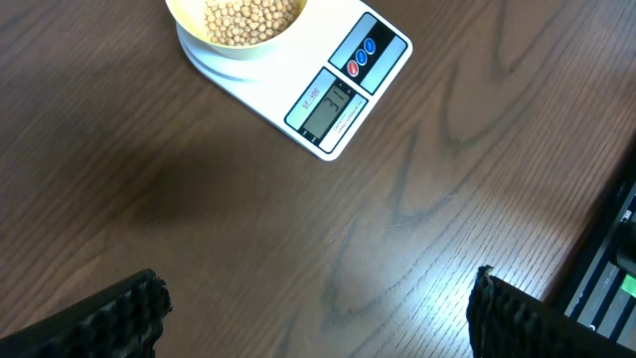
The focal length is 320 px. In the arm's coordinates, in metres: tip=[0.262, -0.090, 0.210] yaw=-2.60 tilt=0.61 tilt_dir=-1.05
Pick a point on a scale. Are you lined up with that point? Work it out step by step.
Scale: at (383, 45)
Where the gripper would land if lowered vertically: (315, 248)
Offset right in the picture ≈ 0.065 m
Offset up in the picture ≈ 0.200 m
Picture right, in the arm's axes = (cos(yaw), sin(yaw)) = (cos(-2.60), sin(-2.60)) = (-0.857, -0.516)
Picture up, in the arm's axes = (-sin(yaw), cos(yaw)) = (0.516, -0.857)
Move = offset right · picture right + offset up · picture up = 0.065 · (-0.857, -0.516) + 0.200 · (0.516, -0.857) = (0.047, -0.205) m
Goal = tip + move = (0.262, -0.090) + (0.047, -0.205) = (0.309, -0.295) m
Length of the move = √(0.047² + (-0.205)²) = 0.210 m
Lined up (within 0.02 m)? 0.210 ≥ 0.02, so no
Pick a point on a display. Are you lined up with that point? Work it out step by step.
Display: at (328, 107)
Where the gripper would land if lowered vertically: (315, 248)
Offset right in the picture ≈ 0.010 m
Offset up in the picture ≈ 0.134 m
Picture right, in the arm's axes = (cos(yaw), sin(yaw)) = (cos(-2.60), sin(-2.60)) = (-0.857, -0.516)
Picture up, in the arm's axes = (-sin(yaw), cos(yaw)) = (0.516, -0.857)
Move = offset right · picture right + offset up · picture up = 0.010 · (-0.857, -0.516) + 0.134 · (0.516, -0.857) = (0.061, -0.120) m
Goal = tip + move = (0.262, -0.090) + (0.061, -0.120) = (0.323, -0.210) m
Length of the move = √(0.061² + (-0.120)²) = 0.135 m
Lined up (within 0.02 m)? 0.135 ≥ 0.02, so no
